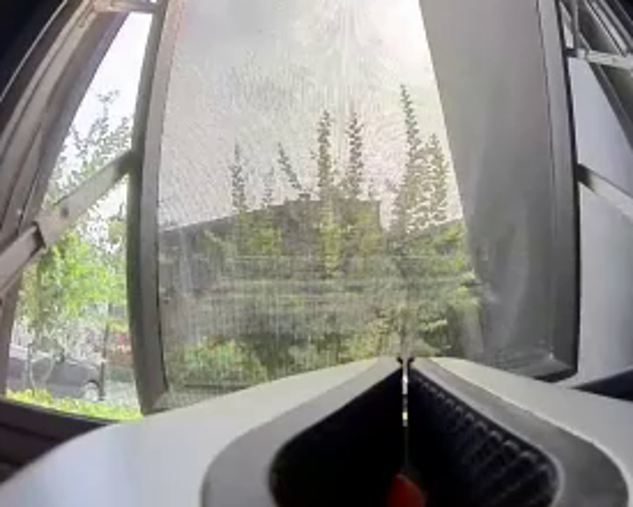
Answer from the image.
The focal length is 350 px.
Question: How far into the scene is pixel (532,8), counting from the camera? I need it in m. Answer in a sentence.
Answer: The z-distance from the camera to pixel (532,8) is 0.473 m.

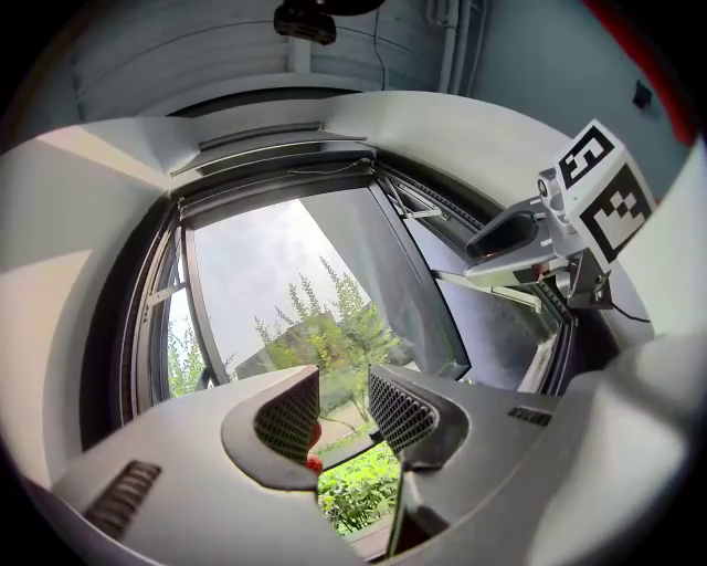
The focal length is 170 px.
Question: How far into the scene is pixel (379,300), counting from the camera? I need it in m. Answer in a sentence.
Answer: The z-distance from the camera to pixel (379,300) is 0.502 m.

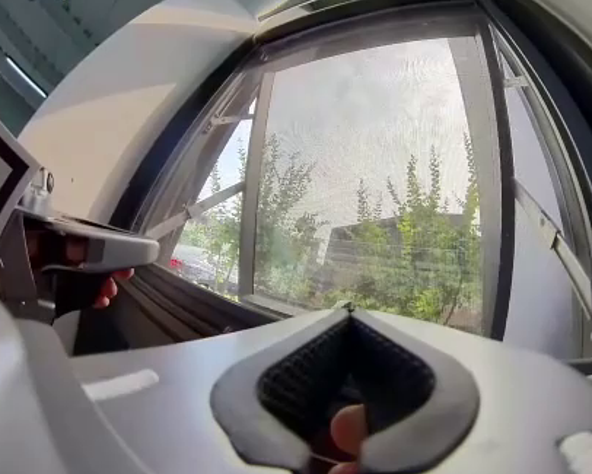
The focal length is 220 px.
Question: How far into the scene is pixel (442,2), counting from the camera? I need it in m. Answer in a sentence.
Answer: The z-distance from the camera to pixel (442,2) is 0.268 m.

